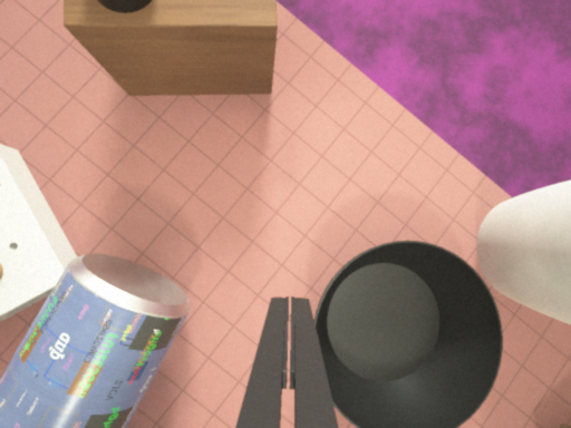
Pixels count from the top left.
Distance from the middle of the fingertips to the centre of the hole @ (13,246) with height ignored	15.5 centimeters
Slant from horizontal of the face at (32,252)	0°
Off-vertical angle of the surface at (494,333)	12°
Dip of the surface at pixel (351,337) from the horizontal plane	0°
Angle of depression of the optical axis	84°
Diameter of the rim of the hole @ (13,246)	0.5 centimeters
